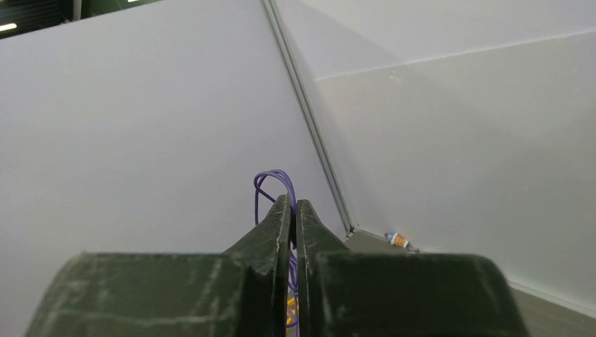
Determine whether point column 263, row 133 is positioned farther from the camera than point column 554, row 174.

Yep.

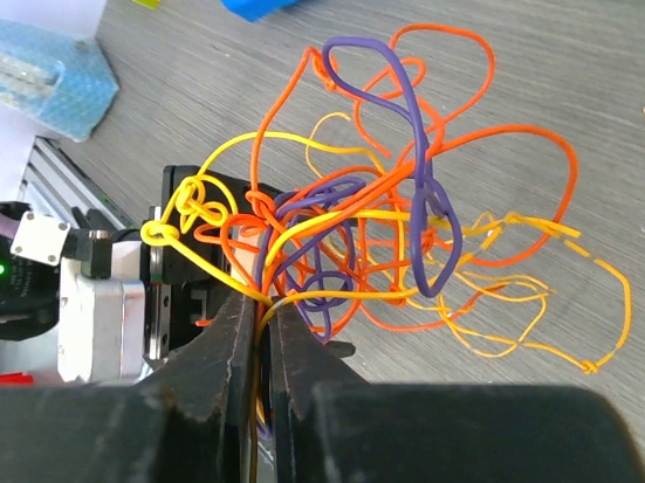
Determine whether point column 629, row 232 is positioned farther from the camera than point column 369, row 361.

Nope.

